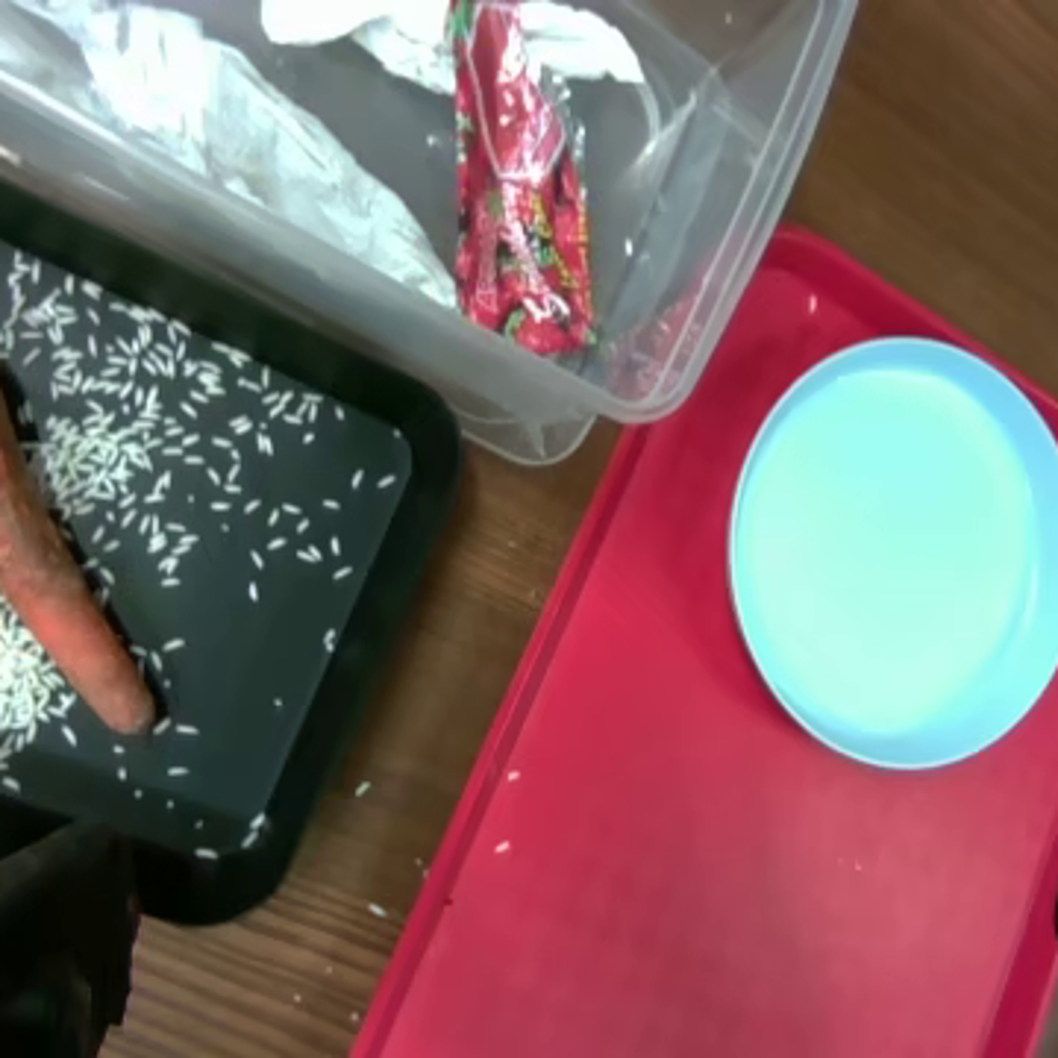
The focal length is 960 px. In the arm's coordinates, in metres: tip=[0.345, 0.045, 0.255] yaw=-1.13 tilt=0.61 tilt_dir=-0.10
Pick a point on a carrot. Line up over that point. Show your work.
Carrot: at (1, 515)
Spot straight below the gripper: (350, 664)
Error right in the image ≈ -0.106 m
Error up in the image ≈ 0.048 m
Image right, in the arm's axes = (cos(yaw), sin(yaw)) = (cos(-1.13), sin(-1.13)) = (0.427, -0.904)
Image up, in the arm's axes = (-sin(yaw), cos(yaw)) = (0.904, 0.427)
Move = error right * image right + error up * image up = -0.106 * (0.427, -0.904) + 0.048 * (0.904, 0.427) = (-0.002, 0.116) m
New position = tip + move = (0.345, 0.045) + (-0.002, 0.116) = (0.343, 0.161) m
Distance to move = sqrt((-0.002)^2 + 0.116^2) = 0.116 m
Lined up to begin with (within 0.02 m)? 0.116 >= 0.02, so no
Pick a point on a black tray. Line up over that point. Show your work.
Black tray: at (339, 471)
Spot straight below the gripper: (350, 664)
Error right in the image ≈ -0.005 m
Error up in the image ≈ 0.069 m
Image right, in the arm's axes = (cos(yaw), sin(yaw)) = (cos(-1.13), sin(-1.13)) = (0.427, -0.904)
Image up, in the arm's axes = (-sin(yaw), cos(yaw)) = (0.904, 0.427)
Move = error right * image right + error up * image up = -0.005 * (0.427, -0.904) + 0.069 * (0.904, 0.427) = (0.060, 0.034) m
New position = tip + move = (0.345, 0.045) + (0.060, 0.034) = (0.405, 0.079) m
Distance to move = sqrt(0.060^2 + 0.034^2) = 0.069 m
Lined up to begin with (within 0.02 m)? 0.069 >= 0.02, so no
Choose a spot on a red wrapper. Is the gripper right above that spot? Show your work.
Red wrapper: at (515, 192)
Spot straight below the gripper: (350, 664)
Error right in the image ≈ 0.053 m
Error up in the image ≈ 0.174 m
Image right, in the arm's axes = (cos(yaw), sin(yaw)) = (cos(-1.13), sin(-1.13)) = (0.427, -0.904)
Image up, in the arm's axes = (-sin(yaw), cos(yaw)) = (0.904, 0.427)
Move = error right * image right + error up * image up = 0.053 * (0.427, -0.904) + 0.174 * (0.904, 0.427) = (0.180, 0.026) m
New position = tip + move = (0.345, 0.045) + (0.180, 0.026) = (0.525, 0.071) m
Distance to move = sqrt(0.180^2 + 0.026^2) = 0.182 m
Lined up (within 0.02 m)? 0.182 >= 0.02, so no
